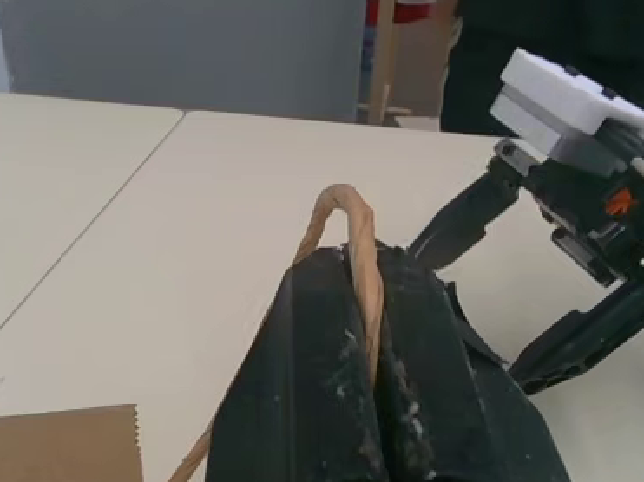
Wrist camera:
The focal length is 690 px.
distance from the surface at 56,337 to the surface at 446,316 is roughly 33 cm
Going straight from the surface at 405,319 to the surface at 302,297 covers 1 cm.
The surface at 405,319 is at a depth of 7 cm.
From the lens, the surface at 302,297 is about 7 cm away.
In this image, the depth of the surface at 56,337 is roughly 37 cm.
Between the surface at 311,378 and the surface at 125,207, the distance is 44 cm.
